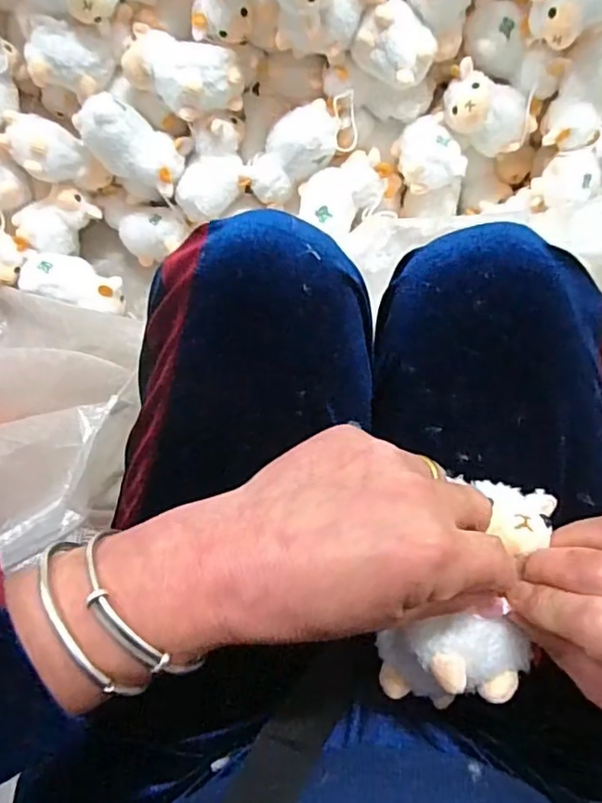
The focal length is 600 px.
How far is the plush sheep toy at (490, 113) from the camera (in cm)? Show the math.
Edge pixels: (447, 85), (527, 140)
Actual size ≈ 10.3 cm
Size in pixels = √((527 − 447)² + (140 − 85)²) = 97 px
Distance from the camera = focal length × actual size / size in pixels = 600 × 10.3 / 97 = 63.7 cm
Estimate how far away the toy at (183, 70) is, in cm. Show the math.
Edge pixels: (120, 61), (243, 93)
Actual size ≈ 13.6 cm
Size in pixels = √((243 − 120)² + (93 − 61)²) = 127 px
Distance from the camera = focal length × actual size / size in pixels = 600 × 13.6 / 127 = 64.3 cm
